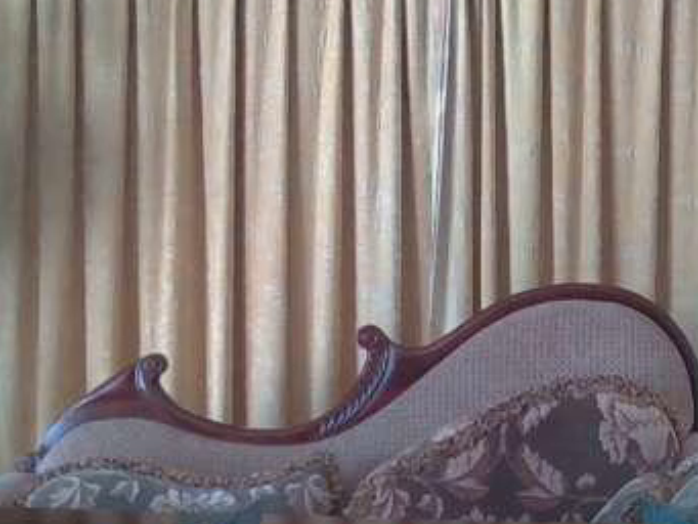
> Let me know the depth of the spot at <349, 7>. (in meters) Just the number.
2.59
> In this picture, how far from the camera is the spot at <469, 209> in meters? Just the number.
2.49
> how far the spot at <289, 297> from the spot at <480, 498>
(in meters) Just the number.
1.10
> Please report the distance between the lens and the spot at <246, 160>. (in meters) Just the number.
2.60
> what is distance of the spot at <600, 330> to the camera
(in meters) Just the number.
1.86
> Next, the distance between the spot at <600, 330> and the spot at <469, 209>. (in meters) Just the number.
0.74
